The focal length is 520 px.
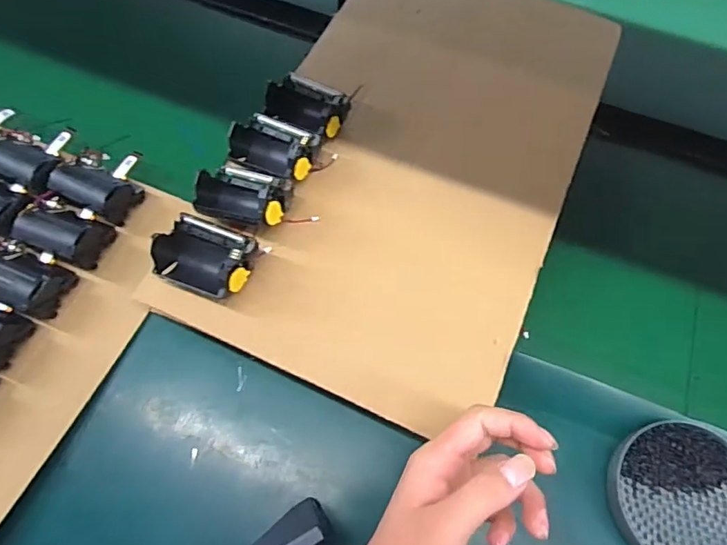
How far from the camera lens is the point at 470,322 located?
1.400ft

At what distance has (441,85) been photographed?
0.523 m

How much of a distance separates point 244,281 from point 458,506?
0.765ft

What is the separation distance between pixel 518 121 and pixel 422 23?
17.2cm

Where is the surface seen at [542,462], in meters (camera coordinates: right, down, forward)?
(0.107, 0.114, 0.310)

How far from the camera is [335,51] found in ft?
1.808

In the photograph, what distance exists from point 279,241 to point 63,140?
0.258 meters

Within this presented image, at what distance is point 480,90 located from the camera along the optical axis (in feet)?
1.694

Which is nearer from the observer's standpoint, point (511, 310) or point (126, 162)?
point (511, 310)

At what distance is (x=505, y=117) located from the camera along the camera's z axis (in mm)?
504

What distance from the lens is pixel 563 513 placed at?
1.354 feet

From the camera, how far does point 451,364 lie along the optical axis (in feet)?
1.351

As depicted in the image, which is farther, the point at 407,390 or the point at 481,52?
the point at 481,52

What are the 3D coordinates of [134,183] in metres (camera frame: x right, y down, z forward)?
(-0.216, -0.084, 0.493)

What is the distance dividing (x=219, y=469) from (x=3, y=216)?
28.6cm

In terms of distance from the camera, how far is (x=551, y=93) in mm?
519

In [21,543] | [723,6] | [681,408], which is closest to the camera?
[21,543]

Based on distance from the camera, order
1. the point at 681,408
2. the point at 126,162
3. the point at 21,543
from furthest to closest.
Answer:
the point at 126,162, the point at 681,408, the point at 21,543

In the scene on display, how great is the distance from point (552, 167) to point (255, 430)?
35.7 cm

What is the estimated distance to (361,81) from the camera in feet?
1.769

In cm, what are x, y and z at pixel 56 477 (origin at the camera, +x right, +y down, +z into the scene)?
(-24.1, 16.2, 41.2)

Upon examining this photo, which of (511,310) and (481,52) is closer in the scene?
(511,310)

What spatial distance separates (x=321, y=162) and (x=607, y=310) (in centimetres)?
31.4
